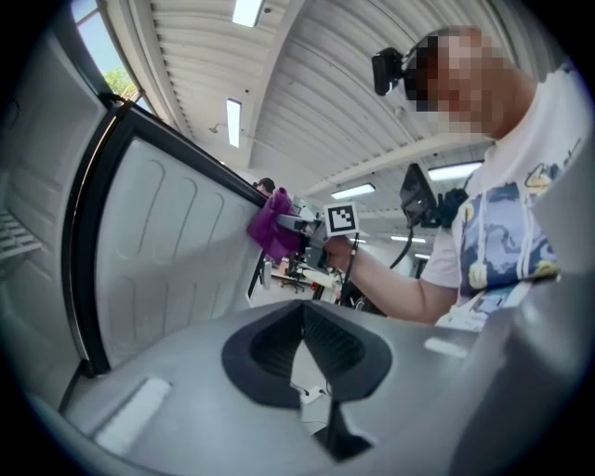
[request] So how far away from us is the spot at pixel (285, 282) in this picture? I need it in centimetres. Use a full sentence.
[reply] The spot at pixel (285, 282) lies at roughly 369.6 centimetres from the camera.
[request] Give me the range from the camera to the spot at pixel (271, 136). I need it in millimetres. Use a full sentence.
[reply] From where the picture was taken, the spot at pixel (271, 136) is about 2170 millimetres away.
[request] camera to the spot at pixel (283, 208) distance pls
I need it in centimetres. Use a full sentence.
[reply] From the viewpoint of this photo, the spot at pixel (283, 208) is 32.0 centimetres away.
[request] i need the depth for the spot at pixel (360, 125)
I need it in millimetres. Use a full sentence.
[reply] Along the camera's viewing axis, the spot at pixel (360, 125) is 1429 millimetres out.
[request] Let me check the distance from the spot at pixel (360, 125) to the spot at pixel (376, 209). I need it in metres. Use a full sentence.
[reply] distance from the spot at pixel (360, 125) to the spot at pixel (376, 209) is roughly 2.564 metres
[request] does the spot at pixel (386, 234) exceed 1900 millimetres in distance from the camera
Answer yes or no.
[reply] Yes
